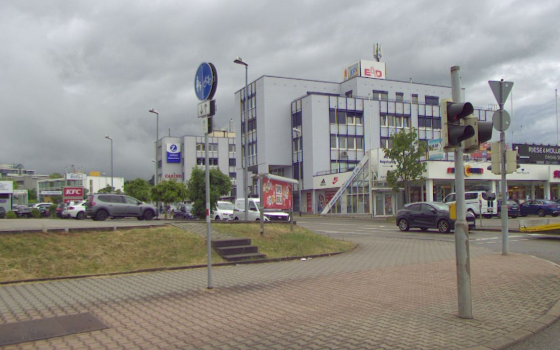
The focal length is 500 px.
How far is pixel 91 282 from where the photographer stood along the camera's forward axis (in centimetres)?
825

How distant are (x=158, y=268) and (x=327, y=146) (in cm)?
5114

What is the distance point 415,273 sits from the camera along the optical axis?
9.41m

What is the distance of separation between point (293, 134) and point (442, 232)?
41.0 m

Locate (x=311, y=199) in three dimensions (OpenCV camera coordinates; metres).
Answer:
(3.91, 3.02, 63.11)

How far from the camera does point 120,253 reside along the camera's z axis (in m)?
10.1

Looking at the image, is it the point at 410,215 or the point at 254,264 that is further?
the point at 410,215

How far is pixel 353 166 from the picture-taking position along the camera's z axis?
173ft

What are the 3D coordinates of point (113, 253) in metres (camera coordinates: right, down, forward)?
(-3.39, 1.53, 10.04)

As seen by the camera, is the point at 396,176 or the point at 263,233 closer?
the point at 263,233

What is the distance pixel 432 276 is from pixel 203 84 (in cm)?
519

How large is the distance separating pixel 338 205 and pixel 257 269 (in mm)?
39760

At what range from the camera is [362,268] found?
9988mm

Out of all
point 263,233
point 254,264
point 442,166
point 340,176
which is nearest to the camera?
point 254,264

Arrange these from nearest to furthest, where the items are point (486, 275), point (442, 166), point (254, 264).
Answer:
point (486, 275), point (254, 264), point (442, 166)

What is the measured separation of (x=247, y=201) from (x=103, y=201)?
11218 millimetres

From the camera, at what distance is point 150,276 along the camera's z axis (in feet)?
29.1

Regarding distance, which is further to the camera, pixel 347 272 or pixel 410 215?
pixel 410 215

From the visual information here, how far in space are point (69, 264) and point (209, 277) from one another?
111 inches

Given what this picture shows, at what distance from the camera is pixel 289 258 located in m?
11.5

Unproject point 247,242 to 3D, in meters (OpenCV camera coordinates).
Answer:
(-0.78, 1.53, 11.77)

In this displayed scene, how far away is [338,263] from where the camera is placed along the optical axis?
423 inches

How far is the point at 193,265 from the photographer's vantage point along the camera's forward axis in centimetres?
1015
